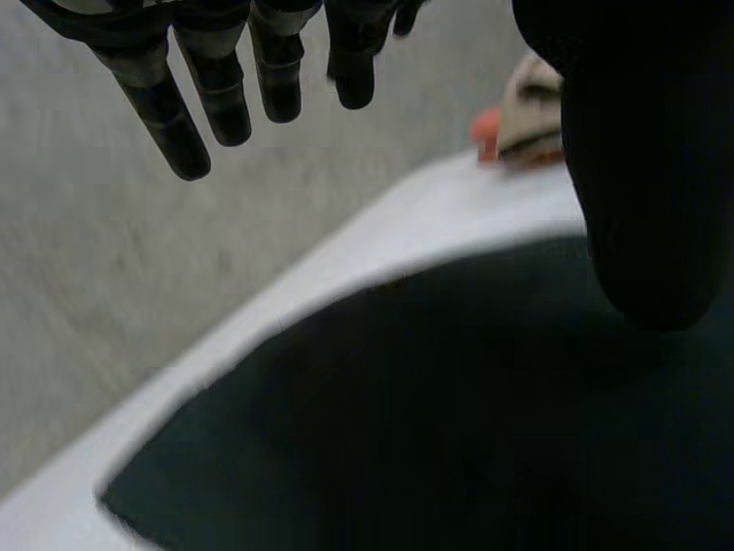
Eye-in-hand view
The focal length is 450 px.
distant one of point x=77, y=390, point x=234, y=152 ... Point x=234, y=152
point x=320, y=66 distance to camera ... 77.7 cm
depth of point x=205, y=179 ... 65.0 cm
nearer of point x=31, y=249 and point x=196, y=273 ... Point x=31, y=249
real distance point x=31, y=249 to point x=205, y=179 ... 23.2 cm
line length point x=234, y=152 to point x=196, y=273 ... 19.3 cm
